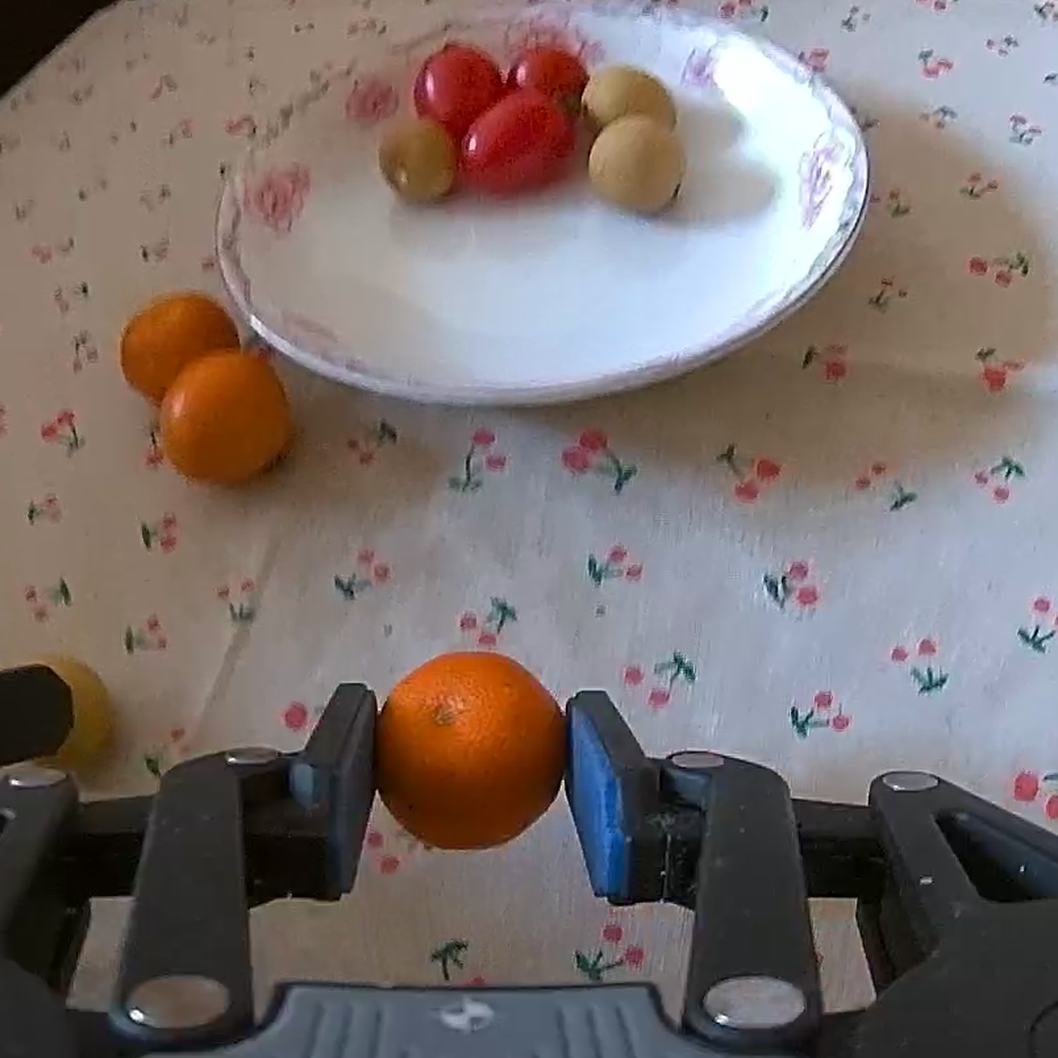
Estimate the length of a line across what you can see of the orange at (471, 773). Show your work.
Actual size ≈ 2.7 cm
Edge pixels: (471, 653), (471, 849)
Apparent size = 849 - 653 = 196 px
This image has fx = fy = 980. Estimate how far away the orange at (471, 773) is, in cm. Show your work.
Depth = focal length * actual size / apparent size = 980 * 2.7 / 196 = 13.5 cm
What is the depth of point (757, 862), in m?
0.075
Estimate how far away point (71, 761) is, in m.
0.208
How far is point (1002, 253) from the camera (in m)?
0.250
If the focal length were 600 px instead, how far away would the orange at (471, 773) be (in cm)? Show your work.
Depth = focal length * actual size / apparent size = 600 * 2.7 / 196 = 8.3 cm
